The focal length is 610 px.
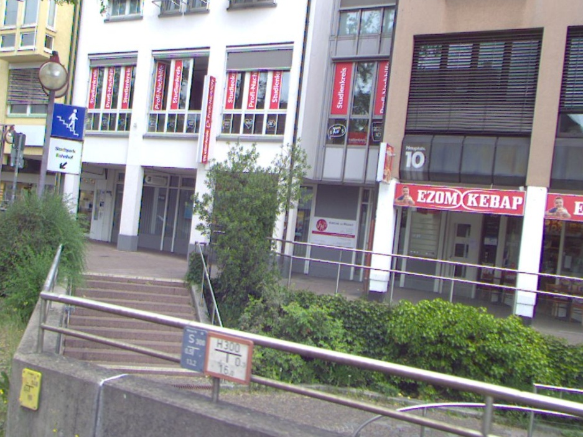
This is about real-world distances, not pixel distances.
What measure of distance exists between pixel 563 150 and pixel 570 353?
458cm

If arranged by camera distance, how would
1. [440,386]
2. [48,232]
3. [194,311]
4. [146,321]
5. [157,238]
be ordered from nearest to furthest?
1. [48,232]
2. [440,386]
3. [146,321]
4. [194,311]
5. [157,238]

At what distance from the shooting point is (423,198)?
15.0 meters

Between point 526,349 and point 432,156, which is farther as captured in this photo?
point 432,156

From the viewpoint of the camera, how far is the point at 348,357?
12.6 metres

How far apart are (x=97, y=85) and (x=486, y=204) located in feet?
51.0

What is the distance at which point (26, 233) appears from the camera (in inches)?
308

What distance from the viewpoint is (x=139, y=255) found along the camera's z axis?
2118cm

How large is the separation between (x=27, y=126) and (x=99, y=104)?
3.11 metres

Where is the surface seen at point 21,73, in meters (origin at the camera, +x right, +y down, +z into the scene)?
(-11.48, -5.96, 25.29)

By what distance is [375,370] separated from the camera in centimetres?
1272

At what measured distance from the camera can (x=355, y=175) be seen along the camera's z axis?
19.8m

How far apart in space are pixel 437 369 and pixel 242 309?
169 inches

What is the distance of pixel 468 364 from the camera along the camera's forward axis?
38.2ft

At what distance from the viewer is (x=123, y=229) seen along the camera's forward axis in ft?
72.0

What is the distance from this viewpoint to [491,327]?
11.7 m

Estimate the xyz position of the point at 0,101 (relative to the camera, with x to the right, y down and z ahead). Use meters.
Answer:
(-12.40, -4.84, 25.21)

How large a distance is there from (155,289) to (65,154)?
371cm

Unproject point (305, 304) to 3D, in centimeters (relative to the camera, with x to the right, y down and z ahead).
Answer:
(28, 183, 1349)

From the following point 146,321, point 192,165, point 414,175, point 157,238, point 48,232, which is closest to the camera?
point 48,232

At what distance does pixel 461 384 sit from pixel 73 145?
934 cm

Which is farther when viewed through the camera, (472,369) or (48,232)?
(472,369)
